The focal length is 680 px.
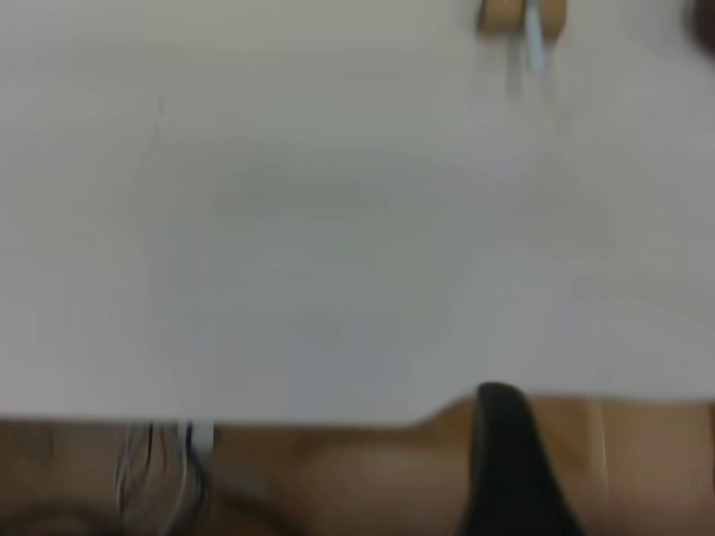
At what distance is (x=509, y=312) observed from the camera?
487 millimetres

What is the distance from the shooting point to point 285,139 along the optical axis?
51.4 cm

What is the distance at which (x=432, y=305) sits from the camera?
19.14 inches

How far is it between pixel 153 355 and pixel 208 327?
0.133 ft

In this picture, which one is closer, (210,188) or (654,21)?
(210,188)

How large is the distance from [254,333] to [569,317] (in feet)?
0.731

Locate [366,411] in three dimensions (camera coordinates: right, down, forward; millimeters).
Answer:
(1, 92, 466)

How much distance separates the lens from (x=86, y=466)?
1.402 m

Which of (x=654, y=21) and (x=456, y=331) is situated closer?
(x=456, y=331)

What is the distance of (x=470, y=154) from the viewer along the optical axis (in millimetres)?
517

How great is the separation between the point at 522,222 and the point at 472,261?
0.049 meters

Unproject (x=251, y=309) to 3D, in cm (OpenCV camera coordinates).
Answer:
(-7.9, 2.4, 48.0)

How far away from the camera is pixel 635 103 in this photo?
534mm

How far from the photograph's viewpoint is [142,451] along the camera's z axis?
4.627ft

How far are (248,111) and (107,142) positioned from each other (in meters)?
0.105

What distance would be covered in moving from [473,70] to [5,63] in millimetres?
356

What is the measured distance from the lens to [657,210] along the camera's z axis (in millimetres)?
511

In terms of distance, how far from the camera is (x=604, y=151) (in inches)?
20.57

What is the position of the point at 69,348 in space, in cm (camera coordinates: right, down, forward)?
(-20.0, 4.9, 46.8)

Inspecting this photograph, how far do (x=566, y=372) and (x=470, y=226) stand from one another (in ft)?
0.406
